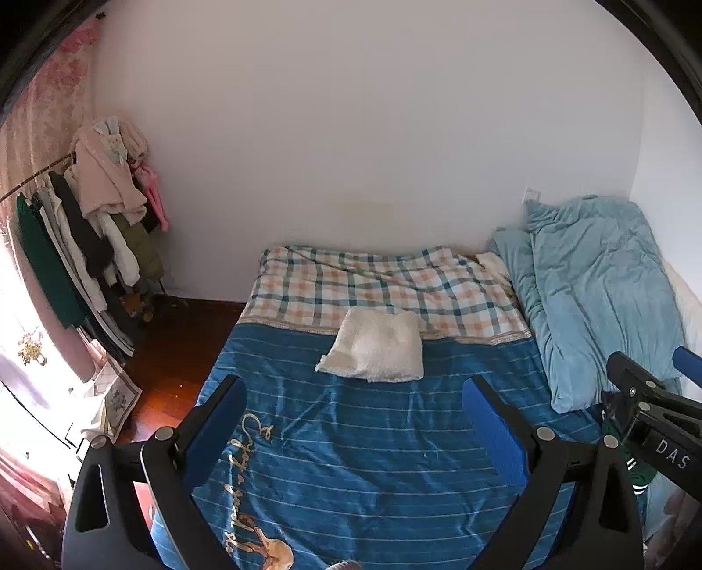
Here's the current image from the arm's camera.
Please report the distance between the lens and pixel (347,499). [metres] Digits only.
0.519
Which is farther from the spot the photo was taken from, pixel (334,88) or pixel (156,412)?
pixel (156,412)
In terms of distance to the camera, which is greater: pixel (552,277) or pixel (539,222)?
pixel (539,222)
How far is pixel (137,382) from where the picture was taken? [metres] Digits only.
1.204
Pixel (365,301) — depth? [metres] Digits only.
1.084
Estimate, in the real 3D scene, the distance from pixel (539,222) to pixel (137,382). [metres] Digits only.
2.383
